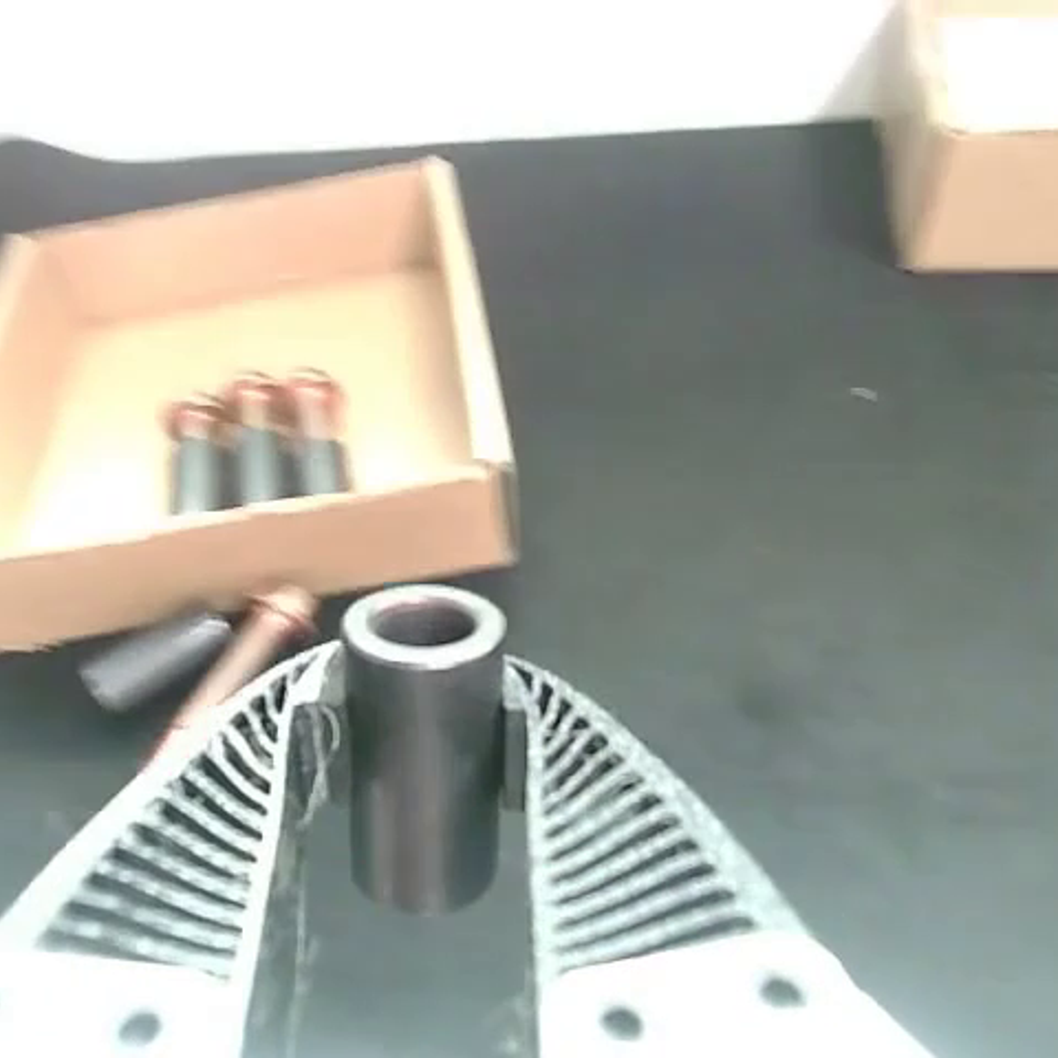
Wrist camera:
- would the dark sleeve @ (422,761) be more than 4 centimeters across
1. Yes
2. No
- 2.
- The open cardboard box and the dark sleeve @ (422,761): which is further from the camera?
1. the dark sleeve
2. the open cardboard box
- 2.
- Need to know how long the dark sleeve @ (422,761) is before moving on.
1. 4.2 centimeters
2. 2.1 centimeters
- 1.
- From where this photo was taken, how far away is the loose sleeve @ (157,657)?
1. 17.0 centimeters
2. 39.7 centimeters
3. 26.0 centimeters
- 3.
